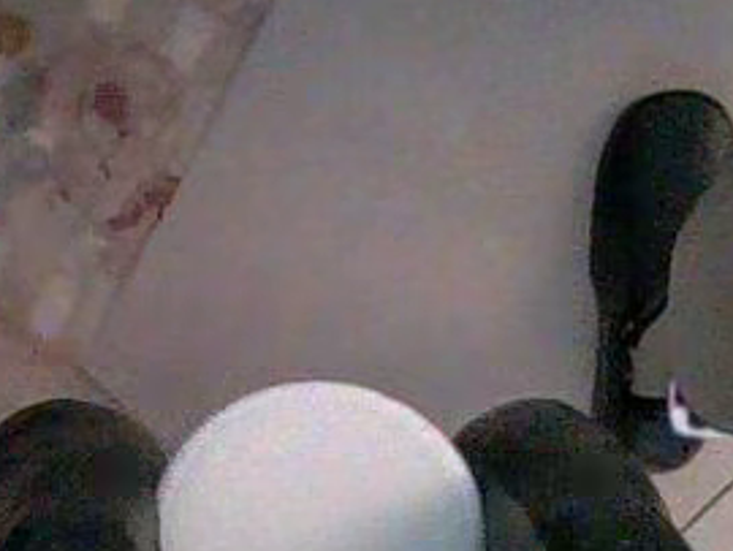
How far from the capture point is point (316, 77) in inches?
24.85

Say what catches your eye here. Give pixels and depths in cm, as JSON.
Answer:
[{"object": "white cap", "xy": [321, 546], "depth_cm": 8.2}]

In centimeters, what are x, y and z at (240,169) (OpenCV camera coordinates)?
(-7.4, -6.1, 64.1)

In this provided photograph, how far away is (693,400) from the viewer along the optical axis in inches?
13.46

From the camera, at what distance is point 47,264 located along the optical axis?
664 millimetres

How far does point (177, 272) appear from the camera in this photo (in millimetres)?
652

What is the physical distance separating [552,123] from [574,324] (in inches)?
4.26

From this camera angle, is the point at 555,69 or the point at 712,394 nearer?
the point at 712,394

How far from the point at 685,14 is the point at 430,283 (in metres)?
0.188

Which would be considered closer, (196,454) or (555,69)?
(196,454)

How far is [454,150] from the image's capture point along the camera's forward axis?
24.43 inches

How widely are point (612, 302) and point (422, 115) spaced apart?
146 millimetres

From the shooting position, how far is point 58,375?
669 millimetres

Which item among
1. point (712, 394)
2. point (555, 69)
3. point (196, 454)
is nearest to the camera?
point (196, 454)

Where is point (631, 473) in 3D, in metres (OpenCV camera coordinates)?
(0.019, 0.015, 0.082)

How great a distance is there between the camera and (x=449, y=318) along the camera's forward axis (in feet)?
2.053

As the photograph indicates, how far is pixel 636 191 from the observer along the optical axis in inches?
22.68
